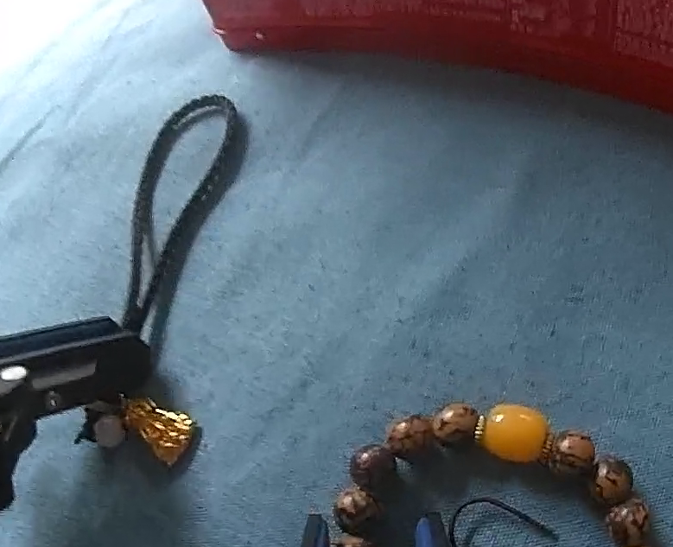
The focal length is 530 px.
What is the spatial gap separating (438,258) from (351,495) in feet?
0.233

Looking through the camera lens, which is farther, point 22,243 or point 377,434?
point 22,243

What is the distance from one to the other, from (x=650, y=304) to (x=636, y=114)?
7.6 centimetres

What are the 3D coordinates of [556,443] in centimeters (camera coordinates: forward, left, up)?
(11.2, -5.2, -3.8)

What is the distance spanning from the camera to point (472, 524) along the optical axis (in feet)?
0.374

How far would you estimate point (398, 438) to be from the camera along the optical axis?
124 mm

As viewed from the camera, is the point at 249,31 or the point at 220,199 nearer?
the point at 220,199

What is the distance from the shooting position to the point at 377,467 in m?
0.122

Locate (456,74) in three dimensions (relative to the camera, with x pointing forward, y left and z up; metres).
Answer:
(0.190, -0.043, 0.077)

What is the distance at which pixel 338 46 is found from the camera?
212 millimetres

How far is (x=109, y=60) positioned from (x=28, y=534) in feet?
0.836

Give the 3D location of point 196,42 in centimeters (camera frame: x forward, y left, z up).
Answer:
(25.5, 7.3, 12.4)

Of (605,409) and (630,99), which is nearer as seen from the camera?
(605,409)

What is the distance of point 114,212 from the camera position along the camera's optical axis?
0.676 feet

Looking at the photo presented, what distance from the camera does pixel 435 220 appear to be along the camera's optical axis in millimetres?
159

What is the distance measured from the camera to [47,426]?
0.541 ft

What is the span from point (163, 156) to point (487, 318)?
148 millimetres

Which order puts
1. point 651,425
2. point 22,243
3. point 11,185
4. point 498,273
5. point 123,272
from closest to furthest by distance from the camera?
1. point 651,425
2. point 498,273
3. point 123,272
4. point 22,243
5. point 11,185

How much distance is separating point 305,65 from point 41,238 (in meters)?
0.138

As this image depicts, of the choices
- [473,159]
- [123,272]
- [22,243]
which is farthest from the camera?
[22,243]

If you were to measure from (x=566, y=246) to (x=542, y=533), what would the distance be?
80mm

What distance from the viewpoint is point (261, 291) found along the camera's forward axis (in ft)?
0.538

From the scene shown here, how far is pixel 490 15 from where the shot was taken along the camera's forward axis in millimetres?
165
